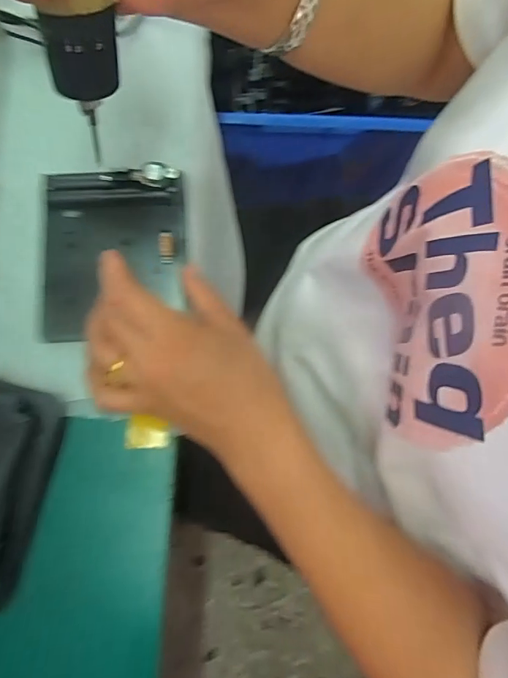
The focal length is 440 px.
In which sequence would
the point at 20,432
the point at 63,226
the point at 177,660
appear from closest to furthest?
the point at 20,432
the point at 63,226
the point at 177,660

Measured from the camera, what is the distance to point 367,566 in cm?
27.7

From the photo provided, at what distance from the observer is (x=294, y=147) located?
2.308 ft

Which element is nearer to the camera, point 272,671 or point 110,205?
point 110,205

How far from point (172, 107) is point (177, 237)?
118 millimetres

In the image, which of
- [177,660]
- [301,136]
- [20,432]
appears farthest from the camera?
[177,660]

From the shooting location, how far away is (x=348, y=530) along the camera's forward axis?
0.281 meters

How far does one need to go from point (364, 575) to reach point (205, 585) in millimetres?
812

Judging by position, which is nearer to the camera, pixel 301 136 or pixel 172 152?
pixel 172 152

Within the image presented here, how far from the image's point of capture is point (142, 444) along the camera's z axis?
1.016 ft

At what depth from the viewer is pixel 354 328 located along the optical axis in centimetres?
33.4

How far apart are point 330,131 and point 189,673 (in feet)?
3.421

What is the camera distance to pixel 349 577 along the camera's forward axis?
0.903 feet

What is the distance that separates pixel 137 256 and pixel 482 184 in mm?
227

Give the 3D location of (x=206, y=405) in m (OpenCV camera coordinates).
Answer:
(-0.030, 0.037, 0.264)

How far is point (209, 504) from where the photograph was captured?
538mm

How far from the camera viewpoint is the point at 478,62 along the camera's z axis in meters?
0.277

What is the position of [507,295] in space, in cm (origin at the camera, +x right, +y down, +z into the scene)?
(9.6, -1.9, 18.2)

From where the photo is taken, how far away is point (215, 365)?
26.1 cm

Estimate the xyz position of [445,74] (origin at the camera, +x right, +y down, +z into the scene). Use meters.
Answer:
(0.135, -0.191, 0.314)

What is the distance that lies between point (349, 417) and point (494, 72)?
0.798ft
